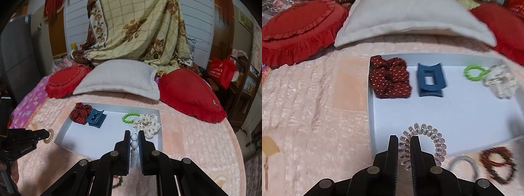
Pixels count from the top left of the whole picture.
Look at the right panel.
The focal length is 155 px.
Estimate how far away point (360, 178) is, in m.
0.07
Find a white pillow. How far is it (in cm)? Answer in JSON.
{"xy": [412, 13], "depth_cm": 32.4}
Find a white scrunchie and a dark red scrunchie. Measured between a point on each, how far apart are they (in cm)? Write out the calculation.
White scrunchie: pixel (500, 83), depth ~ 28.8 cm
Dark red scrunchie: pixel (390, 79), depth ~ 27.0 cm
Offset in the image plane ~ 23.6 cm
Depth offset = 28.8 - 27.0 = 1.8 cm
Straight-line distance = sqrt(offset in the image plane**2 + depth offset**2) = sqrt(23.6**2 + 1.8**2) = 23.7 cm
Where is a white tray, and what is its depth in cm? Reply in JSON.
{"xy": [455, 113], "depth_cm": 26.7}
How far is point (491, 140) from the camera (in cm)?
24.1
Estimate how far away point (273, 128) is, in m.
0.22
